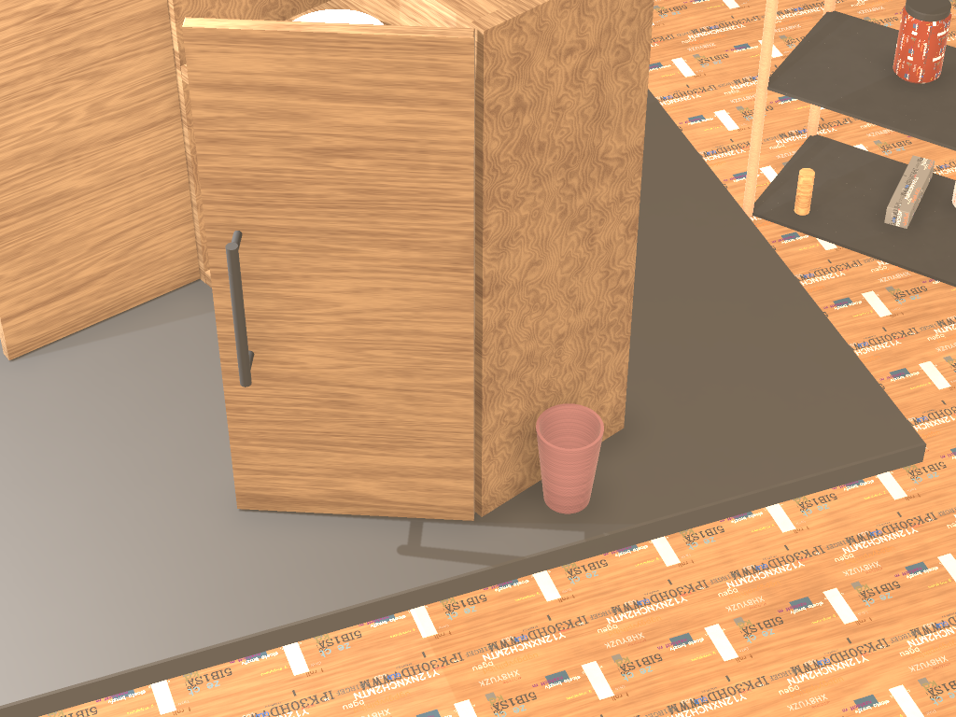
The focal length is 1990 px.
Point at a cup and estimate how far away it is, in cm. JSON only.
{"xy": [569, 455], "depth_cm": 194.4}
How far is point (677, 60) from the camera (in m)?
4.069
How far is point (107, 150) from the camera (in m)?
2.098
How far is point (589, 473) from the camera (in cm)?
197.8
